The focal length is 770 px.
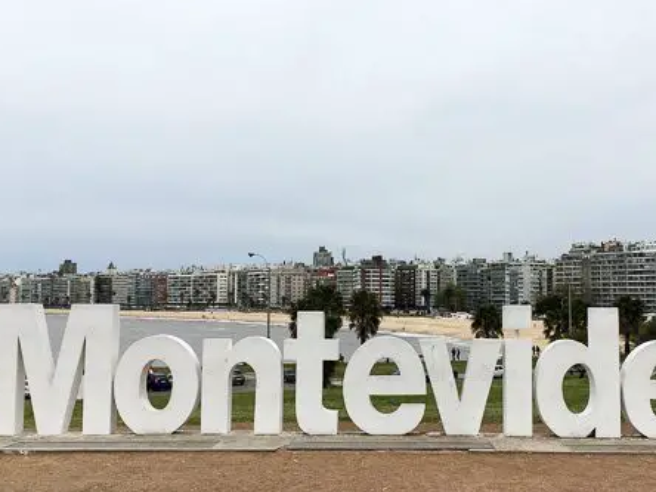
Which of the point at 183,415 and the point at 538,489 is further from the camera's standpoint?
the point at 183,415

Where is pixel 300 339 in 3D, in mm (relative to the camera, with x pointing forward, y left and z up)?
(16464, 568, -1990)

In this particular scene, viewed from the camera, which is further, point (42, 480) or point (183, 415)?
point (183, 415)

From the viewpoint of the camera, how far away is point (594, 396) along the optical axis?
1574cm

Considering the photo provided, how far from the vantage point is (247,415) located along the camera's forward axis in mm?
21806

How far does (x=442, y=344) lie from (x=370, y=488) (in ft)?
17.5

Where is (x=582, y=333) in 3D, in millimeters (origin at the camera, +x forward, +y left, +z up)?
(59549, -20080, -6903)

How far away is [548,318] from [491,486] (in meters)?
67.4

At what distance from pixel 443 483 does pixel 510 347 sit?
4.91 metres

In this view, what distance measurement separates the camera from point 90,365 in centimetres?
1644

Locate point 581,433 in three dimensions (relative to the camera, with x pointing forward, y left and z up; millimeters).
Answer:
(15609, -5230, -3881)

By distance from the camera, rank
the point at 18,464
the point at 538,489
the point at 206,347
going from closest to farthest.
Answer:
the point at 538,489 < the point at 18,464 < the point at 206,347

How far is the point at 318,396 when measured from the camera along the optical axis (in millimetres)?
16351

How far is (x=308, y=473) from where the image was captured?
12.7 metres

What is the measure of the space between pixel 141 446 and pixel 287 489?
456 cm

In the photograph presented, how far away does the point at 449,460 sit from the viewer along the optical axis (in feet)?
44.7

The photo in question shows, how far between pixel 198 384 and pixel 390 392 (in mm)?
4028

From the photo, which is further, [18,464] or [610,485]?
[18,464]

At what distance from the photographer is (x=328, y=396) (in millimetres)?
29651

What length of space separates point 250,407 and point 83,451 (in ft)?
37.6

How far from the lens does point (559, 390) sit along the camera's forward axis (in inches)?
620

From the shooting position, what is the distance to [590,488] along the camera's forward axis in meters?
11.4

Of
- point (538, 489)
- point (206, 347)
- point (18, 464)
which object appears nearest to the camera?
point (538, 489)
